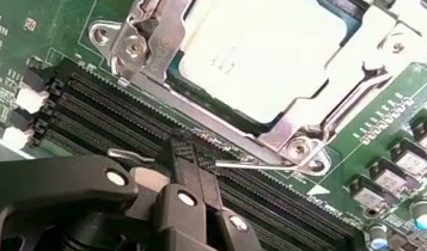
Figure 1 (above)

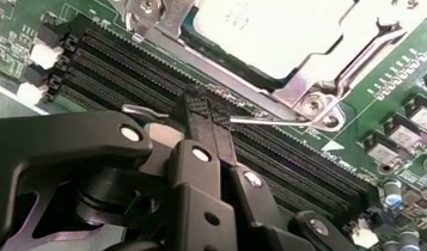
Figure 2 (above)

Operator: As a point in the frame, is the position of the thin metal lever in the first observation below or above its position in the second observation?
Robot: below
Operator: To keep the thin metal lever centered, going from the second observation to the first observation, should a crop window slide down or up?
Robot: down
